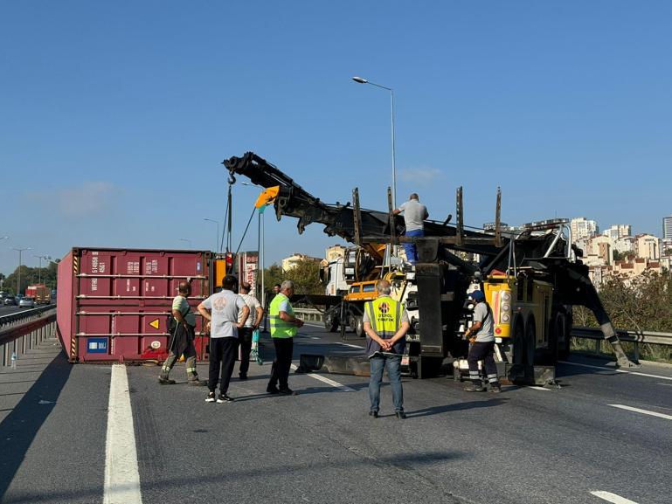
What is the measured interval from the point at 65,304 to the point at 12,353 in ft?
7.35

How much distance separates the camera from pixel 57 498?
5.62 meters

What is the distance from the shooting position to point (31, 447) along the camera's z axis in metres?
7.42

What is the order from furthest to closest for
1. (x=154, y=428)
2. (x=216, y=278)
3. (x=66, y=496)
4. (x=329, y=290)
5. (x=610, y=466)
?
(x=329, y=290)
(x=216, y=278)
(x=154, y=428)
(x=610, y=466)
(x=66, y=496)

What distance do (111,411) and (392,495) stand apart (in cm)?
510

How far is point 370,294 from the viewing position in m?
24.1

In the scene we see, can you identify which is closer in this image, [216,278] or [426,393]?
[426,393]

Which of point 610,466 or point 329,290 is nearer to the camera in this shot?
point 610,466

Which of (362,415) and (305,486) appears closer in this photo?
(305,486)

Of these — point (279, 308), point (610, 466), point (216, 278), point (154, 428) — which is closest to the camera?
point (610, 466)

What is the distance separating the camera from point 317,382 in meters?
13.2

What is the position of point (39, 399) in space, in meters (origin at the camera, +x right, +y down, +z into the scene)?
(-4.18, 2.09, 10.65)

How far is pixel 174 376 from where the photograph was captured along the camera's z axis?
13803mm

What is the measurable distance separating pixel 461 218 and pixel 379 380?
463cm

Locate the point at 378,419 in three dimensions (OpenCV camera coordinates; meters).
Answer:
(0.53, 2.06, 9.26)

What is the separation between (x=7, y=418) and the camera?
9068 mm

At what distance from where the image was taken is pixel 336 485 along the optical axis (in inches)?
237

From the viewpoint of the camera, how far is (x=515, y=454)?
7333 millimetres

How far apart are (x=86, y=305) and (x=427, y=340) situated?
730 centimetres

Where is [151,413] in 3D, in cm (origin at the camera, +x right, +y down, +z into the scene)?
(-233, 204, 952)

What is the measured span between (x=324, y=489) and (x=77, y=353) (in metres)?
11.0

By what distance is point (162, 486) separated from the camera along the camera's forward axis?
5.94m

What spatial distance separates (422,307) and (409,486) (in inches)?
277
